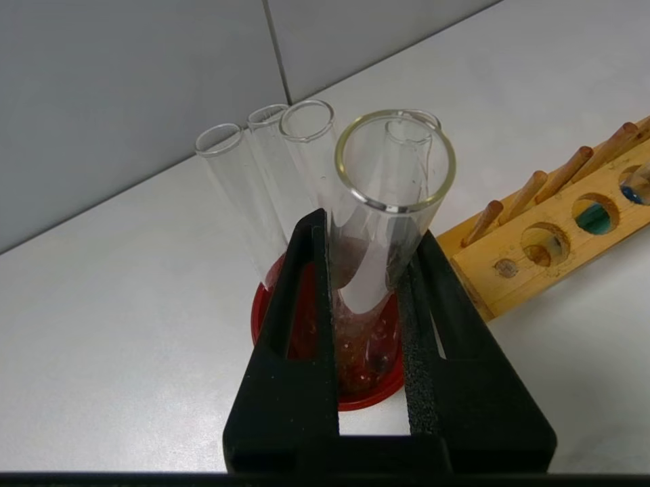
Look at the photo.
Is the wooden rack at (569, 251) further away from the camera than pixel (560, 398)? (Y/N) -> N
Which lies at the greater depth: pixel (71, 266) or pixel (142, 28)? -> pixel (71, 266)
Find the distance between pixel (142, 28) and the wooden rack at (569, 251). -> 0.251m
Estimate the camera's range to pixel (84, 72). -> 0.243m
What's the distance from my viewpoint to pixel (37, 150)? -> 0.271m
Camera-to-pixel (615, 408) range? -> 0.259m
